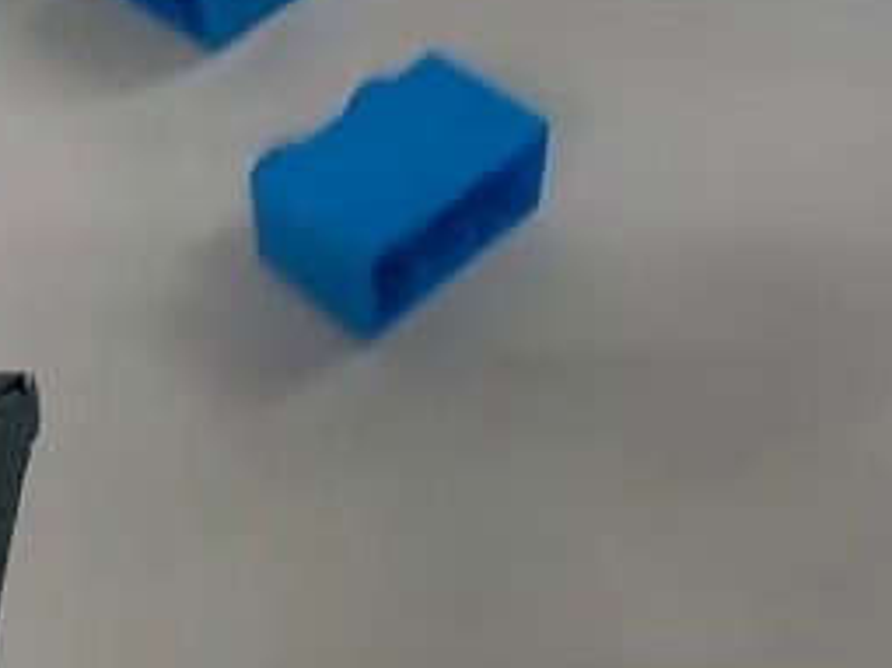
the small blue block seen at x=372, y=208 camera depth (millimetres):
160
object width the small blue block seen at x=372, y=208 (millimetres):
24
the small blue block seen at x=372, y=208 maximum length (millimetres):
35
